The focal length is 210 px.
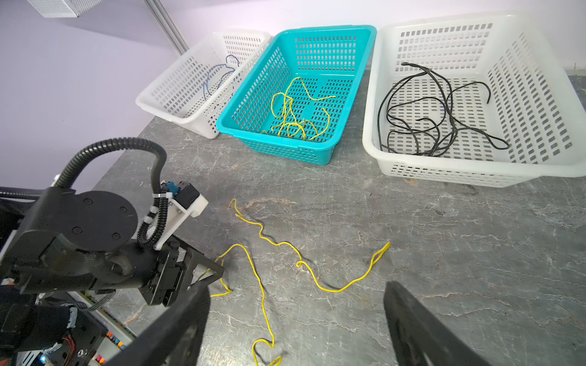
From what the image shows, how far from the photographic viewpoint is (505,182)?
306 millimetres

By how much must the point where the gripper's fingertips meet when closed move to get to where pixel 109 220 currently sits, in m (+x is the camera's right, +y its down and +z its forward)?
(-0.179, -0.010, 0.103)

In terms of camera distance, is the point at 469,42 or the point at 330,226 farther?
the point at 469,42

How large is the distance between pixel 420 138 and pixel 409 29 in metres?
0.232

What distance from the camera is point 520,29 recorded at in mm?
370

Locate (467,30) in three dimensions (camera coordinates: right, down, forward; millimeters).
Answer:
(347, -277, 417)

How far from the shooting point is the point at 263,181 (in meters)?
0.453

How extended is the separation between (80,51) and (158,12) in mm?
266

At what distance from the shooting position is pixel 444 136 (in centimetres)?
39.9

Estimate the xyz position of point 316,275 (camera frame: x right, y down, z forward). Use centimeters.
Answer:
(3.3, 15.2, 33.5)

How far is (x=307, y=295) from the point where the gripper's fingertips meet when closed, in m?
0.263

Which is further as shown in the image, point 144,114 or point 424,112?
point 144,114

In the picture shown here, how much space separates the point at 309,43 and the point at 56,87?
66.3 cm

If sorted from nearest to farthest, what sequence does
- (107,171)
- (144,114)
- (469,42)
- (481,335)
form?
(481,335) → (469,42) → (107,171) → (144,114)

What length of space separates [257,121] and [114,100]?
19.71 inches

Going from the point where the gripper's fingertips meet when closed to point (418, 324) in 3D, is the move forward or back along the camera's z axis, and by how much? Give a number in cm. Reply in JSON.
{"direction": "back", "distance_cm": 2.8}

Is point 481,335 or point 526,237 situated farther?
point 526,237

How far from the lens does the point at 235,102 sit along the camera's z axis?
0.451 meters

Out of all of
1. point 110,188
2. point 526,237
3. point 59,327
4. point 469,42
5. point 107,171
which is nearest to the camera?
point 526,237

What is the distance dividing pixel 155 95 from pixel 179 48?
0.305 metres

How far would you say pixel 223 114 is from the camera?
43.2cm

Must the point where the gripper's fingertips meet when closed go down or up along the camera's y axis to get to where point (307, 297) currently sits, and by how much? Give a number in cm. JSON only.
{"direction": "down", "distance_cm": 12.8}

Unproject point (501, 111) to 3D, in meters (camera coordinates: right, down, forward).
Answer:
(0.377, -0.111, 0.376)

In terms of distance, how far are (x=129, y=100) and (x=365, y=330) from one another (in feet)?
2.874

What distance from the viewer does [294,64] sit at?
0.600 metres

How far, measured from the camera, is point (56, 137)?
0.545 m

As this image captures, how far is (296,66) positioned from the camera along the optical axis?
60.1 cm
